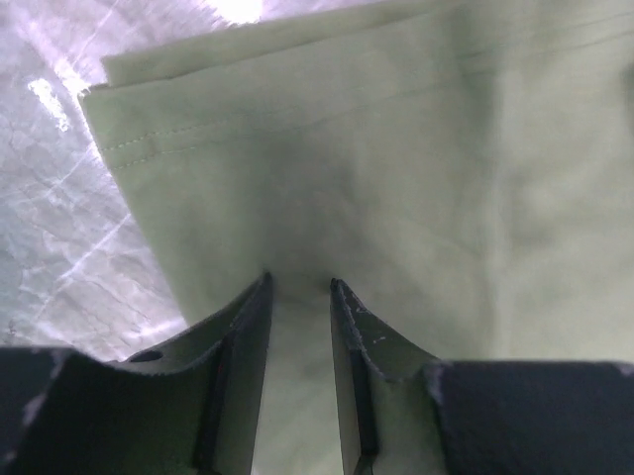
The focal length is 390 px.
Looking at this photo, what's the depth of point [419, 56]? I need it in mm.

129

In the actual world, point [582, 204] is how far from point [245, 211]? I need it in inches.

5.6

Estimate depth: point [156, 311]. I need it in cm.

15.1

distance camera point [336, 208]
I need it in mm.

148

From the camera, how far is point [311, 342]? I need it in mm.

174

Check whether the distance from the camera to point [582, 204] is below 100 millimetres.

No

